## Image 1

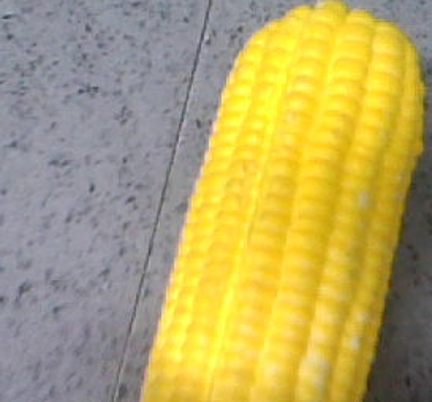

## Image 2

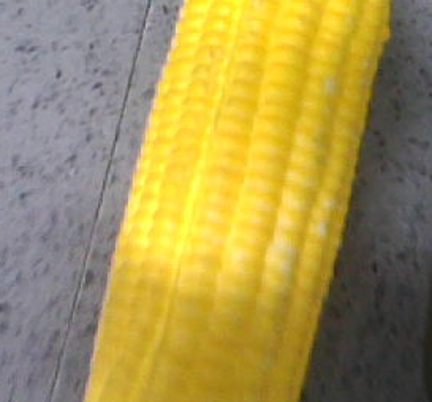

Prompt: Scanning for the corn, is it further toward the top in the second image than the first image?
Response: yes

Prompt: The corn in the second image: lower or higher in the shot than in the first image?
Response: higher

